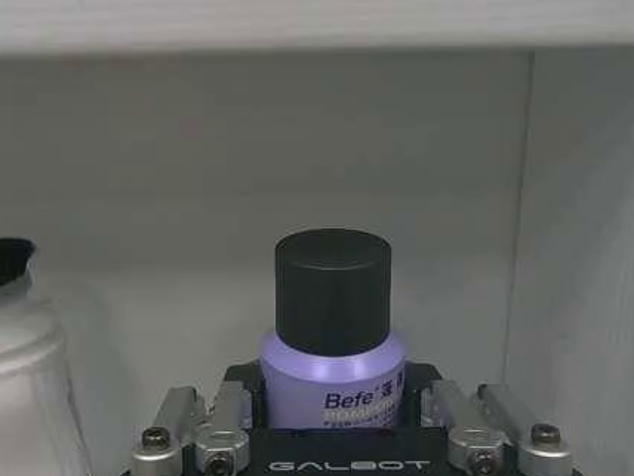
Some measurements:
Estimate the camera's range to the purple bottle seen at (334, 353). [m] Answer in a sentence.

From the look of it, the purple bottle seen at (334, 353) is 0.167 meters from the camera.

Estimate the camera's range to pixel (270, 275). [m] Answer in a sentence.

From the look of it, pixel (270, 275) is 0.241 meters from the camera.

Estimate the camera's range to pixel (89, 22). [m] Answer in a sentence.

From the look of it, pixel (89, 22) is 0.136 meters from the camera.

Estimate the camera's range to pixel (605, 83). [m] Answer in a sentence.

From the look of it, pixel (605, 83) is 0.174 meters from the camera.

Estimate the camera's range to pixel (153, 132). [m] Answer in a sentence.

From the look of it, pixel (153, 132) is 0.222 meters from the camera.

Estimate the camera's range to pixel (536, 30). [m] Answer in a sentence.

From the look of it, pixel (536, 30) is 0.143 meters from the camera.

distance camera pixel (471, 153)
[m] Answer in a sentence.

Pixel (471, 153) is at a depth of 0.235 meters.

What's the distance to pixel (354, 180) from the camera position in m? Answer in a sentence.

In camera coordinates, pixel (354, 180) has a depth of 0.234 meters.

